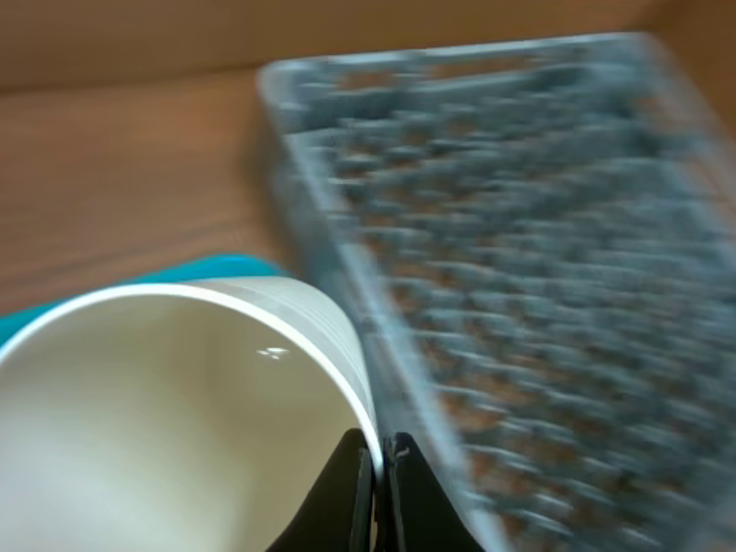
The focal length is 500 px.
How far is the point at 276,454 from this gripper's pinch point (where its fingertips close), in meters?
0.055

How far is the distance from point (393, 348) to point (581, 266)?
0.984 feet

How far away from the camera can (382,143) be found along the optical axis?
1.648 feet

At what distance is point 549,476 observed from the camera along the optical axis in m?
0.421

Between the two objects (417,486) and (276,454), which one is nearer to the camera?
(417,486)

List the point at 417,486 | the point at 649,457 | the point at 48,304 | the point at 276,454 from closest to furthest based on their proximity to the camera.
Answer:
the point at 417,486
the point at 276,454
the point at 48,304
the point at 649,457

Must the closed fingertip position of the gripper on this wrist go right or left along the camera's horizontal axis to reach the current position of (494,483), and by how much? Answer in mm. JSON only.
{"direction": "right", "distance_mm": 103}

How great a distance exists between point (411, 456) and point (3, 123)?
0.470 meters

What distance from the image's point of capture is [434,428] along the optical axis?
312 millimetres

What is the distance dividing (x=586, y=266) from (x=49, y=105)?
53.2cm

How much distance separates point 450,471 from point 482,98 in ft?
1.352

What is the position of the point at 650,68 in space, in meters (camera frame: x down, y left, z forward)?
(-0.251, -0.342, 0.591)

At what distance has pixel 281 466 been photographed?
13.8cm

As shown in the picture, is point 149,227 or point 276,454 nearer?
point 276,454

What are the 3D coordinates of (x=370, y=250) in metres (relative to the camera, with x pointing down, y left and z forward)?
(-0.023, -0.002, 0.456)

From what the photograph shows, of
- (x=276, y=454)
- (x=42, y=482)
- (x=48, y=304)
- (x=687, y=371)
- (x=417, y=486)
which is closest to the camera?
(x=417, y=486)

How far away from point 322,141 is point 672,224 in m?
0.444

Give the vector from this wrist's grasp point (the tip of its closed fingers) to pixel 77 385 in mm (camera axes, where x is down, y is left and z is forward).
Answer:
(-11, 62, 9)

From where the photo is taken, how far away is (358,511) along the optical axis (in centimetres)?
6.6

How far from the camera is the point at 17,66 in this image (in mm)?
400

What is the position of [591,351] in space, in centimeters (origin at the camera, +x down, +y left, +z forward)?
(7.5, -22.2, 48.9)

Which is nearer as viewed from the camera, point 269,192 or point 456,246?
point 269,192

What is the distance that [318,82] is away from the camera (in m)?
0.415

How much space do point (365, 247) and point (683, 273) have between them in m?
0.393

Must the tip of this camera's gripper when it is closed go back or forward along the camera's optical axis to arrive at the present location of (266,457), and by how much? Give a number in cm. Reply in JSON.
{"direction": "forward", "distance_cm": 4.5}

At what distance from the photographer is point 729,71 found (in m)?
0.742

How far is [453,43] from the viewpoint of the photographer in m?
0.618
